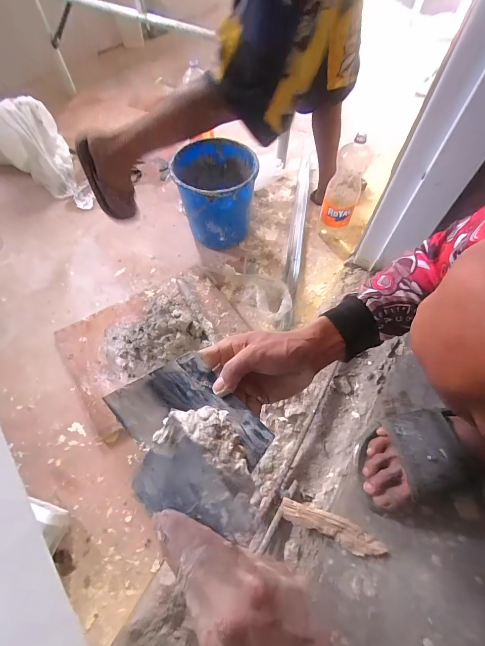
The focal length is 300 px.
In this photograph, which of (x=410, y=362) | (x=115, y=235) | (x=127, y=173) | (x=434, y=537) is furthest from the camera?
(x=115, y=235)

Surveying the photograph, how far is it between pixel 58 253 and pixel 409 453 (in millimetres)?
1156

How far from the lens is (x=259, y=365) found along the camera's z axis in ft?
0.997

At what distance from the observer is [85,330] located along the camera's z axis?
897 mm

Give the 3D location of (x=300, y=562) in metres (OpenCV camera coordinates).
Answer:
(0.080, 0.327, 0.414)

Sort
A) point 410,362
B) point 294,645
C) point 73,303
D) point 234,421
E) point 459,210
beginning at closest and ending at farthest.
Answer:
point 294,645 → point 234,421 → point 459,210 → point 410,362 → point 73,303

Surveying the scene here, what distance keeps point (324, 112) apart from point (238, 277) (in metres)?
0.551

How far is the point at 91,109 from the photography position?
53.06 inches

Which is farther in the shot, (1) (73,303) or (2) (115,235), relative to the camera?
(2) (115,235)

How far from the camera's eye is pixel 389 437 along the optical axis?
0.457 meters

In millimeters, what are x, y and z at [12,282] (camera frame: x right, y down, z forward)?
(-760, -133, 1003)

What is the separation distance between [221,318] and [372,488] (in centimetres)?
58.6

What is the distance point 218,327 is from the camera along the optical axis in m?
0.891

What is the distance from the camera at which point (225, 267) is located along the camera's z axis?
993mm

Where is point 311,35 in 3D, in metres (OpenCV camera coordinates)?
(0.133, -0.556, 0.586)

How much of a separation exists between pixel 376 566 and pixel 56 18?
2026mm

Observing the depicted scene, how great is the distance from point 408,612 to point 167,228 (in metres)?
1.121

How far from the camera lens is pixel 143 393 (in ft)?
0.956

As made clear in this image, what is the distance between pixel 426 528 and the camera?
43.3 cm

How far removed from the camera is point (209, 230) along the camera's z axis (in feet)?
3.198

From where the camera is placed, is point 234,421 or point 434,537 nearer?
point 234,421

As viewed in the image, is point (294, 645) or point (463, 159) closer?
point (294, 645)

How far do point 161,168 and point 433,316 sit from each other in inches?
51.22
